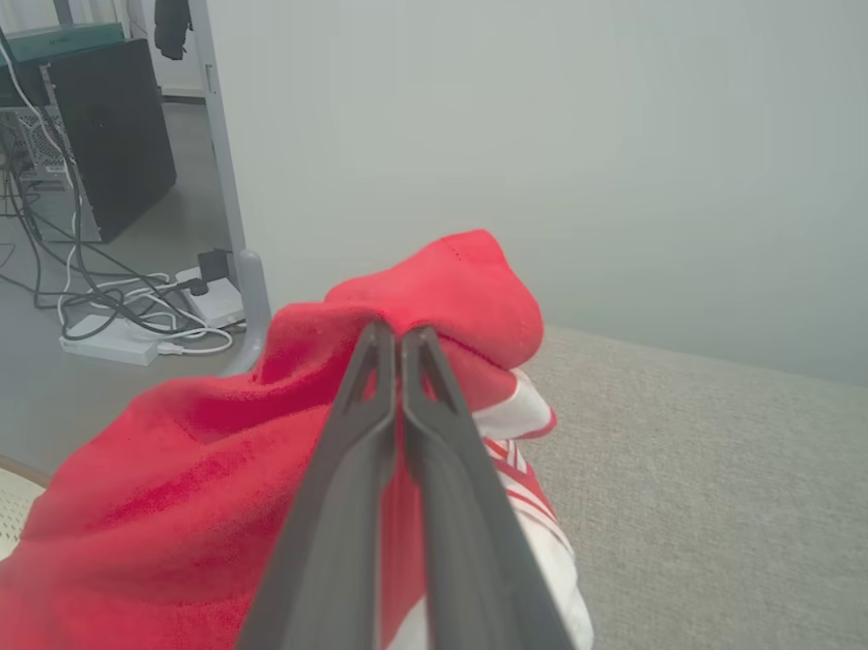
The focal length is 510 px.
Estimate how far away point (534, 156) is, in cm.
58.5
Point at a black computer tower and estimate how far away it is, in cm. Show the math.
Pixel: (90, 84)
Edges: (62, 55), (103, 242)
Size in pixels = sqrt((103 - 62)^2 + (242 - 55)^2) = 191 px
Physical size ≈ 43.0 cm
Distance from the camera = focal length * physical size / size in pixels = 510 * 43.0 / 191 = 114.8 cm
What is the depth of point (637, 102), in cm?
52.6
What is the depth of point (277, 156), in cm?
68.9
